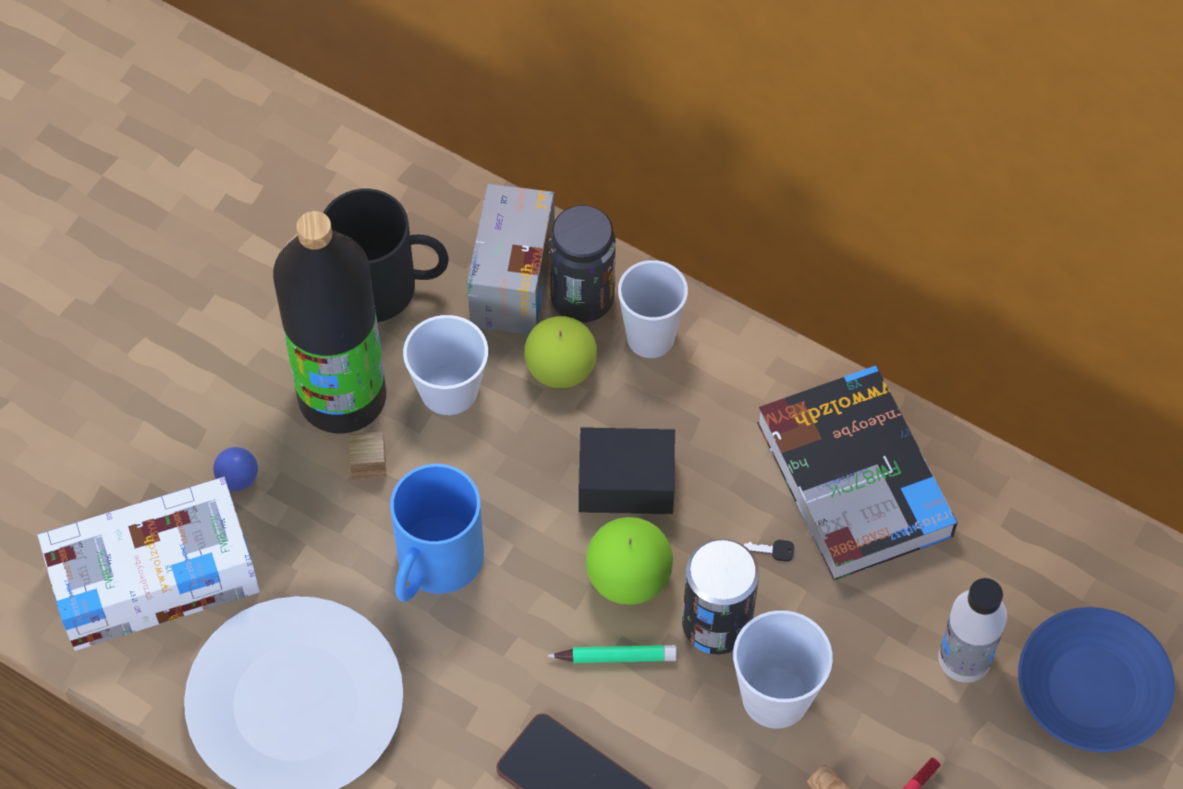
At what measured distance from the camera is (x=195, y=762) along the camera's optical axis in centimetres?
239.3

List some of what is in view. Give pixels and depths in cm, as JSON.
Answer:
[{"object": "cup", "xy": [446, 362], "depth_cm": 258.6}, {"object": "bottle", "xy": [973, 632], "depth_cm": 234.0}]

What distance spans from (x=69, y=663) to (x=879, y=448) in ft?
2.60

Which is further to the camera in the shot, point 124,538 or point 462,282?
point 462,282

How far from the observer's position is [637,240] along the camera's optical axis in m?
2.98

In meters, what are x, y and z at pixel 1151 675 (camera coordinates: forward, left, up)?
(2.423, -0.520, -0.261)

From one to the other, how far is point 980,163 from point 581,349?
42.2 cm

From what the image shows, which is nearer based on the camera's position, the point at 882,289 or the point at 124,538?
the point at 124,538

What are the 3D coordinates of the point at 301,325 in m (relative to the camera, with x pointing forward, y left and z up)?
(2.380, 0.264, 0.063)

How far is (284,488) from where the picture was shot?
2528mm

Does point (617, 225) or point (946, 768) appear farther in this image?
point (617, 225)

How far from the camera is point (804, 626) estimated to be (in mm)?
2366

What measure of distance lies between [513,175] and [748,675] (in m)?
0.83

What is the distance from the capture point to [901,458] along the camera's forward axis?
2509 millimetres

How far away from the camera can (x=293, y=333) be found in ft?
7.89

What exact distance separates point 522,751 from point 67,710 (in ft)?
3.82

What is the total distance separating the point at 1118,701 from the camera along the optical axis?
2420 millimetres

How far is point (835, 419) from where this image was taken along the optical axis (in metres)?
2.53
